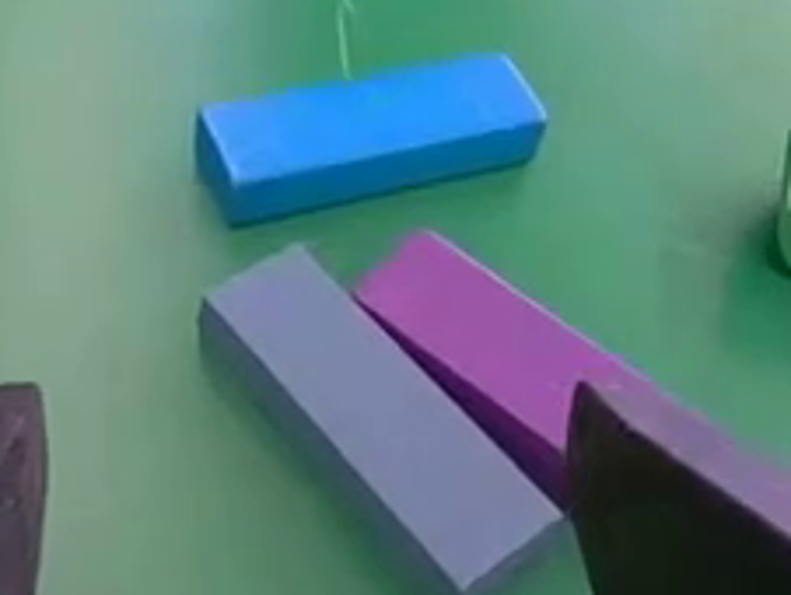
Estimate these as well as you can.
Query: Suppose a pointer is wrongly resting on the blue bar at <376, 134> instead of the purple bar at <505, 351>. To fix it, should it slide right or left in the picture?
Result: Right.
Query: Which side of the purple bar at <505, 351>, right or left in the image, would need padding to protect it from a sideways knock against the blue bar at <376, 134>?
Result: Left.
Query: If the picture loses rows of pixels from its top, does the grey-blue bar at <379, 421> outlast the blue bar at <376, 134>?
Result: Yes.
